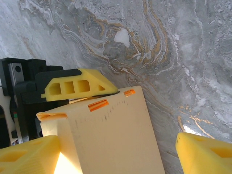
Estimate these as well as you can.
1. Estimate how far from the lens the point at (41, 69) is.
Approximately 157 mm
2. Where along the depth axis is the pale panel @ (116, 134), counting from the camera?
Approximately 113 mm
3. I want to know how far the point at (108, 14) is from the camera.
Approximately 162 mm
